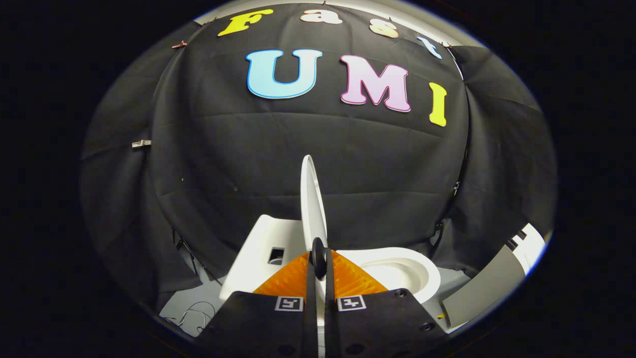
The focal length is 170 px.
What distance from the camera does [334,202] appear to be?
0.76m

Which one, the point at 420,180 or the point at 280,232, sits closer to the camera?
the point at 280,232

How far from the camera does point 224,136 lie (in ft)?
1.94

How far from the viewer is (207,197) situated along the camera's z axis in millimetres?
662

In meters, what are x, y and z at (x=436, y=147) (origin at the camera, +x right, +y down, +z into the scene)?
(0.687, -0.222, 0.769)

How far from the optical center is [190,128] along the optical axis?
0.54 meters

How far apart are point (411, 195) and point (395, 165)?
0.24 meters

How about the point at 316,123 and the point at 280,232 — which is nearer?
the point at 280,232

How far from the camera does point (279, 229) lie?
17.65 inches

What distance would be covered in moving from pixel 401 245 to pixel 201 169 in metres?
1.31

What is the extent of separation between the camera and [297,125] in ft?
2.10

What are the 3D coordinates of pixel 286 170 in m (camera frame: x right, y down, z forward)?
(-0.133, -0.043, 0.682)

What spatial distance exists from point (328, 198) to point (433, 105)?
85.0 centimetres

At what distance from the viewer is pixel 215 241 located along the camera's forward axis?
2.409ft

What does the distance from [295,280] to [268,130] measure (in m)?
0.64

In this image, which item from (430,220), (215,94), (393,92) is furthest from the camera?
(430,220)

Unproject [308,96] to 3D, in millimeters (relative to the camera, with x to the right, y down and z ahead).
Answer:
(-39, -393, 611)

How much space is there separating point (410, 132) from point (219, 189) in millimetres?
980

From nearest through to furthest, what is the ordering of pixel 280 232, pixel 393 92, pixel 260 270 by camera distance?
pixel 260 270 → pixel 280 232 → pixel 393 92

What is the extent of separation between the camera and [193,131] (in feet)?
1.81

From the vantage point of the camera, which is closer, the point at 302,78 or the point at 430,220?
the point at 302,78

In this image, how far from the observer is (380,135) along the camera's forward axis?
0.71 metres

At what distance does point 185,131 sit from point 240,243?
71.0cm
